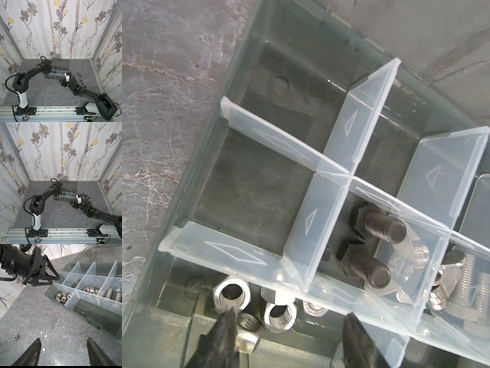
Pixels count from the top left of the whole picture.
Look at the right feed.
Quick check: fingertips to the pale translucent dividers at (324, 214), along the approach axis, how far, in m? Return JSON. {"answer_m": 0.049}
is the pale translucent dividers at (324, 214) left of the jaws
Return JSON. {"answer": false}
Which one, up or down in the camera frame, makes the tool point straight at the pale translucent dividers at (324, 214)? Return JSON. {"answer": "up"}
